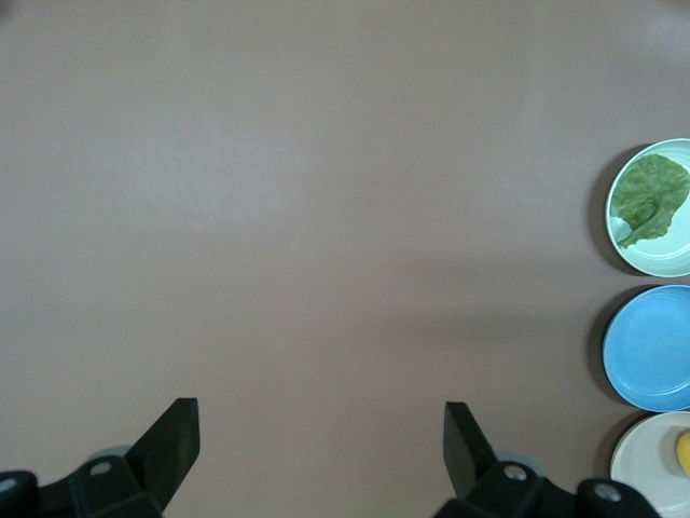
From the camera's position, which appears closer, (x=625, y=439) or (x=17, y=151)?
(x=17, y=151)

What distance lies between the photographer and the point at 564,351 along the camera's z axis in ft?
2.117

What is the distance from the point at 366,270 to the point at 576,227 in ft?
1.055

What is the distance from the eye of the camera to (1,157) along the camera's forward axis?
1.976 ft

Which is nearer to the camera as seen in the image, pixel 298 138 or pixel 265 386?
pixel 298 138

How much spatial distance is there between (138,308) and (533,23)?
27.98 inches

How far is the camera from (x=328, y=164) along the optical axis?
0.608 meters

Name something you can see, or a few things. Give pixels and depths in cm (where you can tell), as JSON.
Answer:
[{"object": "lettuce", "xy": [653, 195], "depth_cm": 60.2}, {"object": "lemon", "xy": [684, 452]}]

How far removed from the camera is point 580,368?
0.649 metres

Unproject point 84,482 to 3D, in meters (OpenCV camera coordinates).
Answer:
(-0.064, 0.053, 0.101)

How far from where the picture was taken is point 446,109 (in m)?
0.599

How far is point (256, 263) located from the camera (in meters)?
0.625

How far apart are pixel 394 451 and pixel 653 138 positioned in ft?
2.012

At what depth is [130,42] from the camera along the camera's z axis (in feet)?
1.919

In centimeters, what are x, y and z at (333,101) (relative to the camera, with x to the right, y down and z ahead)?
(-2.1, -23.1, 59.7)

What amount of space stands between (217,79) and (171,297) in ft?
1.068

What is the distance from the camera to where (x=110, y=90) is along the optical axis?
23.32 inches
